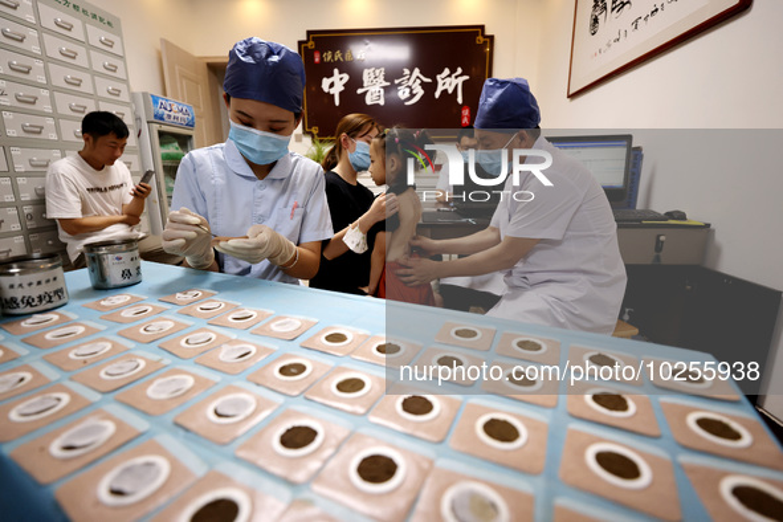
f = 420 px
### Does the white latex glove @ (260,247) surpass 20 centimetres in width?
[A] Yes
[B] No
[B]

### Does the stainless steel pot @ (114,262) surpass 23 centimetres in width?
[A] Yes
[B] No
[B]

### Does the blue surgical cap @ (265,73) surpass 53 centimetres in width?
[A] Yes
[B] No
[B]

